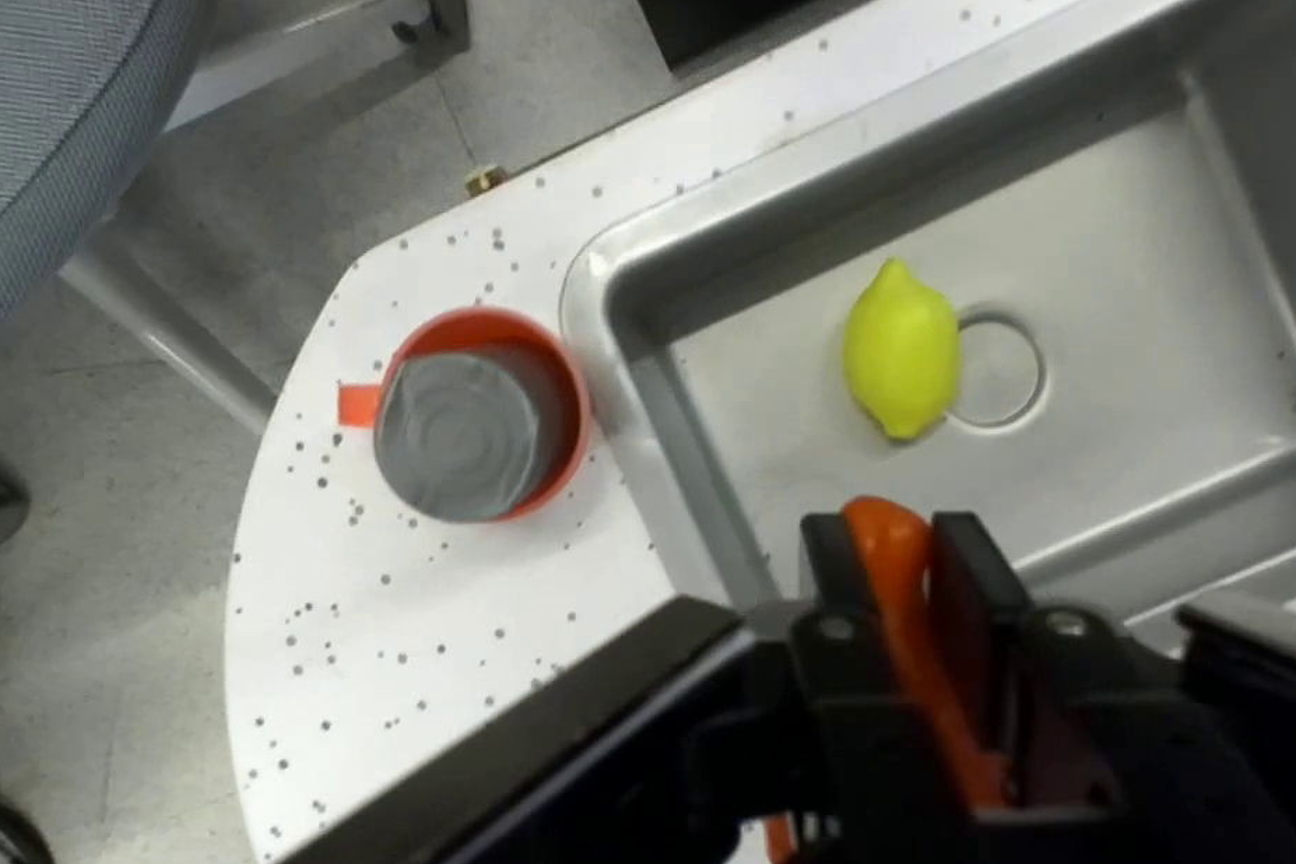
The yellow lemon is approximately 5 centimetres in width.
